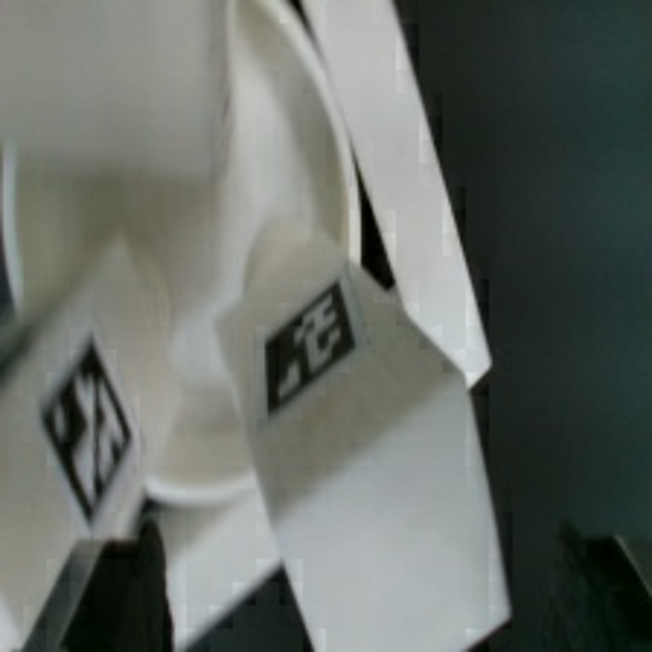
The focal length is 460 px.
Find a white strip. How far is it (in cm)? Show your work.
Position in the image: (362, 42)
Edge pixels: (371, 197), (440, 174)
Size in pixels = √((440 - 371)² + (197 - 174)²) = 73 px
Real size ≈ 2.1 cm
Depth = focal length × real size / size in pixels = 460 × 2.1 / 73 = 13.2 cm
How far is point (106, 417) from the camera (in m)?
0.117
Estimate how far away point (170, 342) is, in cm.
15.5
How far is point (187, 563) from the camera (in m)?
0.160
